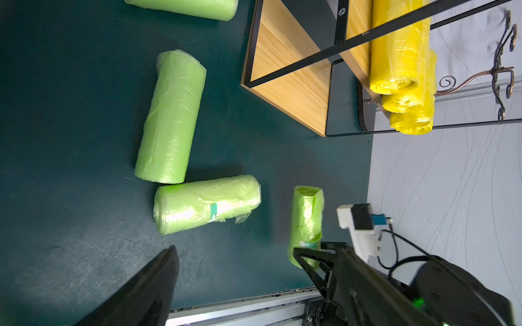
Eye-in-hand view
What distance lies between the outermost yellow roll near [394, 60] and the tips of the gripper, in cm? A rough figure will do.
About 24 centimeters.
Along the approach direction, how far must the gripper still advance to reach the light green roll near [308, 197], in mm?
About 177 millimeters.
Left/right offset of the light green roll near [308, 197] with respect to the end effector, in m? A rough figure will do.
0.08 meters to the right.
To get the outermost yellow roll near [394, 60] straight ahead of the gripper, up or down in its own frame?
Up.
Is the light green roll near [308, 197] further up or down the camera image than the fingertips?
Up.
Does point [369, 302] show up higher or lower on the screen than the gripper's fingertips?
Lower.
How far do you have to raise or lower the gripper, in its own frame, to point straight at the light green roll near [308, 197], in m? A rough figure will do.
0.10 meters down.
